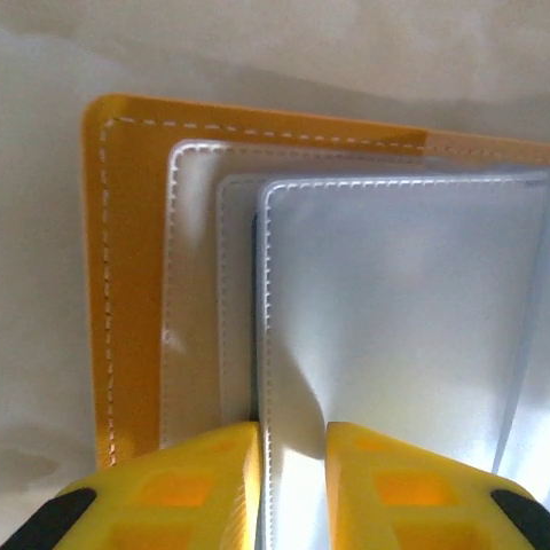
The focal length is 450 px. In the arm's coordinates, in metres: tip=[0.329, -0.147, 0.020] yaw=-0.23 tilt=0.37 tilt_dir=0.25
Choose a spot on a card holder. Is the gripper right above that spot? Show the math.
Card holder: pixel (440, 312)
Going straight down, the gripper lands at: (293, 443)
Gap right in the image ≈ 0.031 m
Gap up in the image ≈ 0.027 m
Image right, in the arm's axes = (cos(yaw), sin(yaw)) = (cos(-0.23), sin(-0.23)) = (0.974, -0.228)
Image up, in the arm's axes = (-sin(yaw), cos(yaw)) = (0.228, 0.974)
Move = gap right × image right + gap up × image up = 0.031 × (0.974, -0.228) + 0.027 × (0.228, 0.974) = (0.036, 0.019) m
New position = tip + move = (0.329, -0.147) + (0.036, 0.019) = (0.365, -0.128) m
Distance to move = √(0.036² + 0.019²) = 0.041 m
Lined up (within 0.02 m)? 0.041 ≥ 0.02, so no
